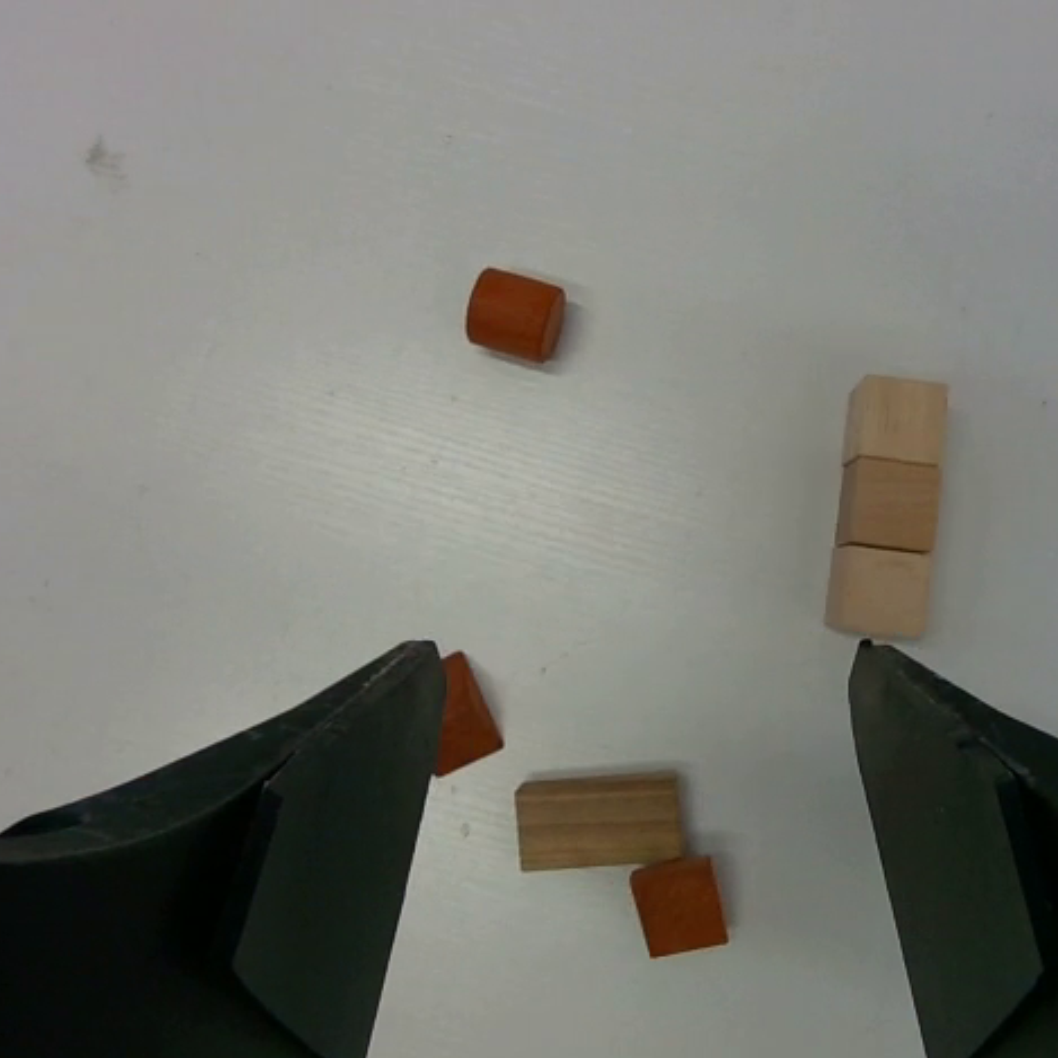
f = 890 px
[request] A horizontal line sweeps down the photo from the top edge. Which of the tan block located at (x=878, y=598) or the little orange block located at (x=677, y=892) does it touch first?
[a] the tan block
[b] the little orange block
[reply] [a] the tan block
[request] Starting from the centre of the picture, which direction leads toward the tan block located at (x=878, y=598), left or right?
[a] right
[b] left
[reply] [a] right
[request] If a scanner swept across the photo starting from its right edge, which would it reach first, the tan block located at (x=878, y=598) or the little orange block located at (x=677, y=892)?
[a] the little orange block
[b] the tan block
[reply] [b] the tan block
